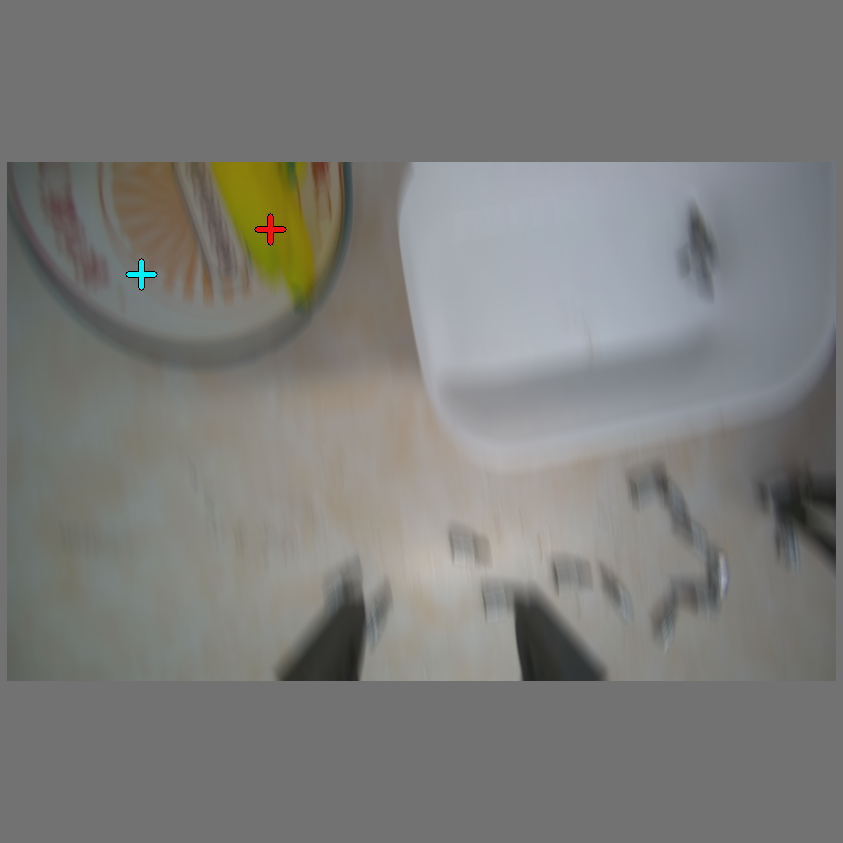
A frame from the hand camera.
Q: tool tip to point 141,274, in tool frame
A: left by 7.4 in; up by 3.5 in; forward by 6.0 in
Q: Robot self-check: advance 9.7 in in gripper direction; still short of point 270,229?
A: no
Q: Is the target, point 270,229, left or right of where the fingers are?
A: left
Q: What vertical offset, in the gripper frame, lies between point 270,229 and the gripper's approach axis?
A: up by 4.2 in
